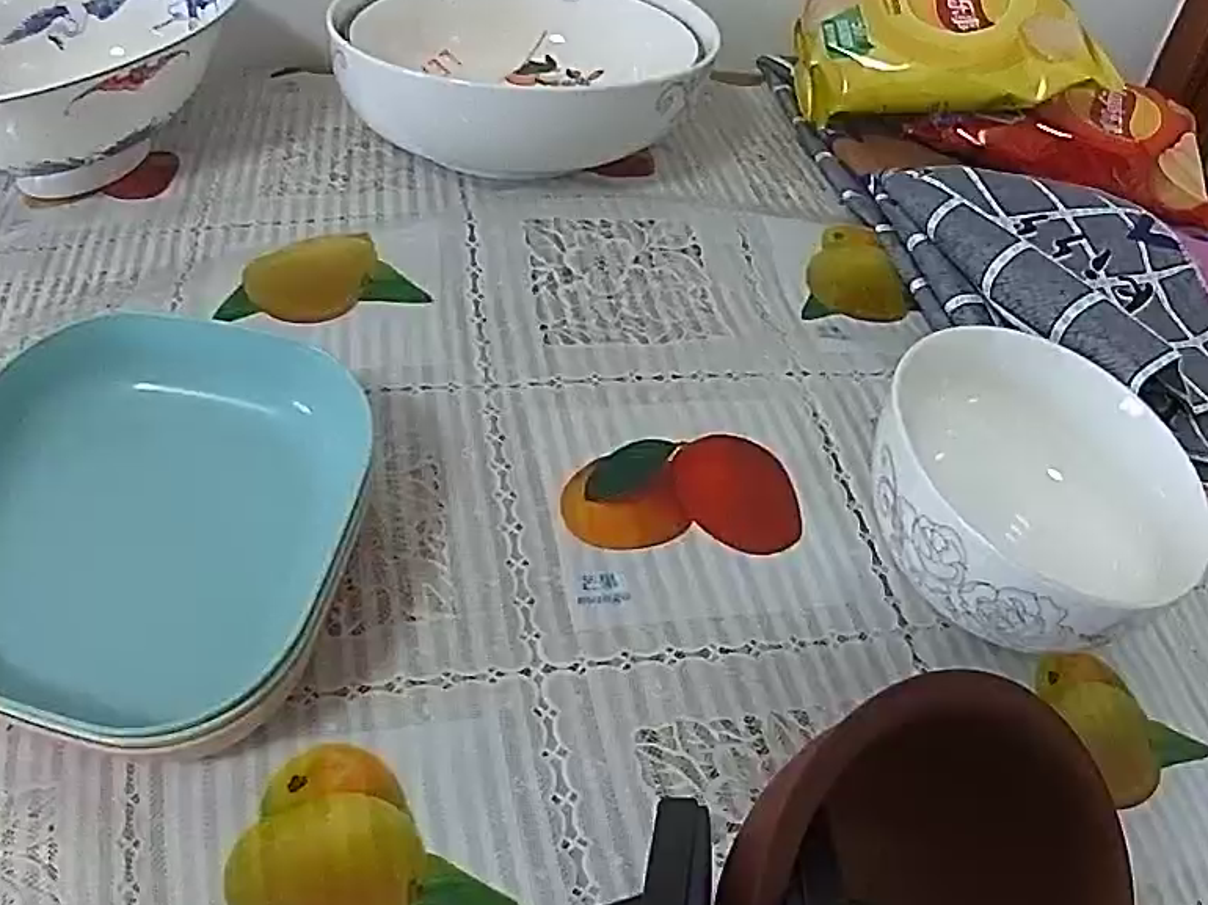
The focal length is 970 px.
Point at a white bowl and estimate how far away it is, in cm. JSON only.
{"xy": [1044, 508], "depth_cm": 34.3}
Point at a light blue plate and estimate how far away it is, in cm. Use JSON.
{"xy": [120, 545], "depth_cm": 25.0}
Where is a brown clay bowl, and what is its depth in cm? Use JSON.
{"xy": [973, 821], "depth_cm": 13.3}
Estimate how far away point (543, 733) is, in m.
0.27
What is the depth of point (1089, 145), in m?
0.50
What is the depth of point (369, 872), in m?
0.23
